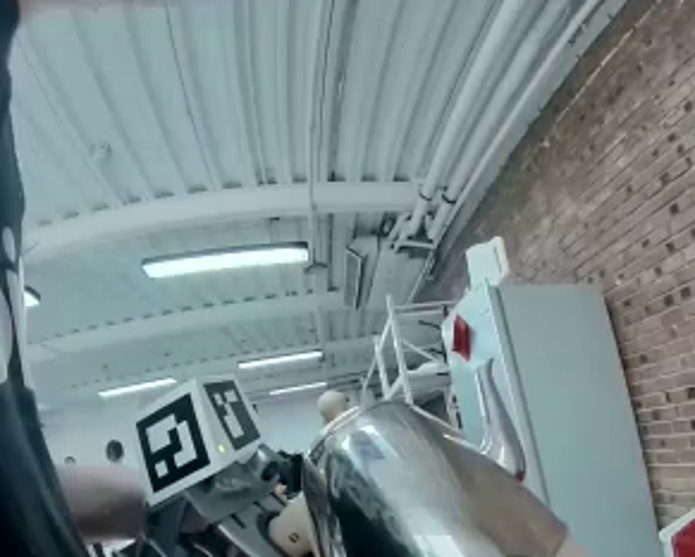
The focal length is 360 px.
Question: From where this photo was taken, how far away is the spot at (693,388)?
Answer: 784 millimeters

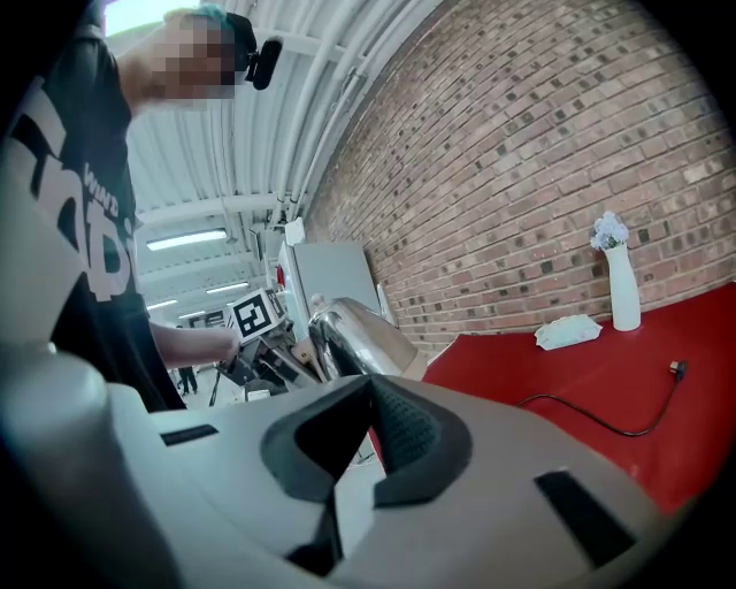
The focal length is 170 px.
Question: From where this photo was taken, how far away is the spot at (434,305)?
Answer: 916 millimeters

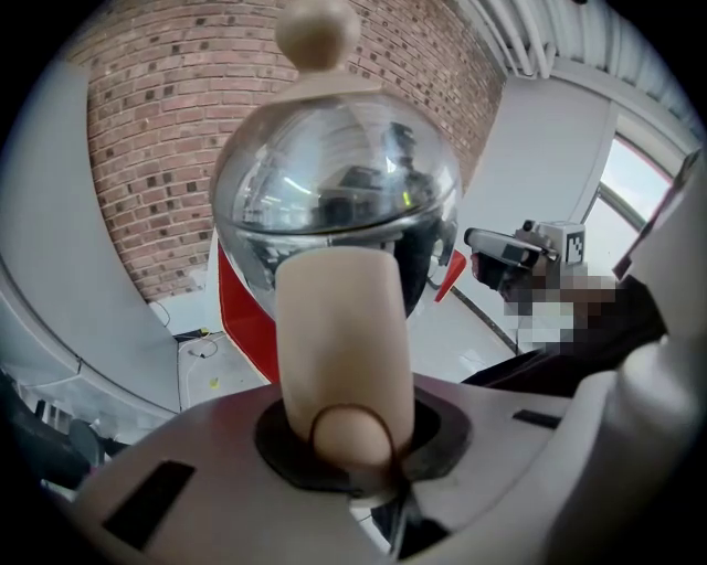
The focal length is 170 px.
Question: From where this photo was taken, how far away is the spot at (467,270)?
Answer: 1611 millimeters

